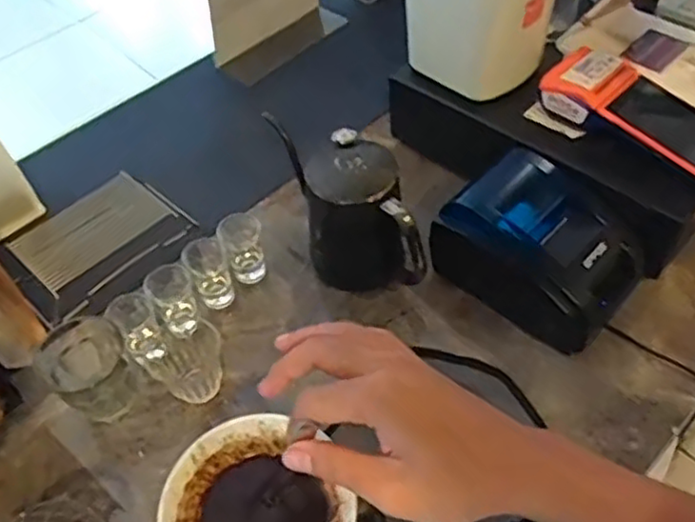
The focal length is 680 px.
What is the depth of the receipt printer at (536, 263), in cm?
68.0
